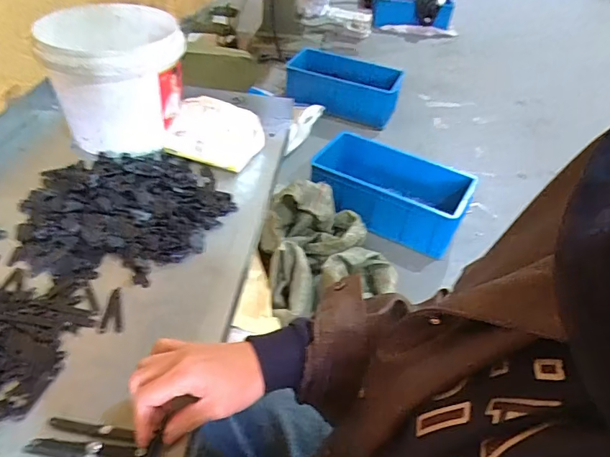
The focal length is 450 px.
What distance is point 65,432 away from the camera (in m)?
0.359

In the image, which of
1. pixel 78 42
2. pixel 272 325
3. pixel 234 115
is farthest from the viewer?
pixel 272 325

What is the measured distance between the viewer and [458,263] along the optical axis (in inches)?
66.84

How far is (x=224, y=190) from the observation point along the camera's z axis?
0.603m

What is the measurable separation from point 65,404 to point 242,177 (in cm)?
35.4

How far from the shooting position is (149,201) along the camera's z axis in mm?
559

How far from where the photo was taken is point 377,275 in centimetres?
145.5

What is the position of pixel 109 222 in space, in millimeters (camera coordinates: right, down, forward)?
(-228, -7, 526)

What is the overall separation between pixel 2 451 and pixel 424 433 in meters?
0.318

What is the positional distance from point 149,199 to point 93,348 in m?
0.205

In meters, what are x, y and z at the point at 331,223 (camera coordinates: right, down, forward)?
(0.090, -0.016, 1.564)

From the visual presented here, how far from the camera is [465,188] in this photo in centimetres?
172.7

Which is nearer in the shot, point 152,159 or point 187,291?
point 187,291

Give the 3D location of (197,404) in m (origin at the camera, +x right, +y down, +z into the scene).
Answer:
(-0.084, 0.138, 0.352)

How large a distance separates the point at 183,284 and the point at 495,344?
13.16 inches

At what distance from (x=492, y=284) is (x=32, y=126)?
70.2cm

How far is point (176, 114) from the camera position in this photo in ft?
2.111

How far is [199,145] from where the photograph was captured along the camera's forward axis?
0.626 metres

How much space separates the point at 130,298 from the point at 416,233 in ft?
4.501

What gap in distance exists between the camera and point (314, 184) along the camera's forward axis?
1552 mm

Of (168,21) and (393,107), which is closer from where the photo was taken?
(168,21)

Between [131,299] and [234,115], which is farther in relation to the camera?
[234,115]

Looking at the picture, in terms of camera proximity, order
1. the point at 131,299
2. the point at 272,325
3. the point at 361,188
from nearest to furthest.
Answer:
the point at 131,299 < the point at 272,325 < the point at 361,188
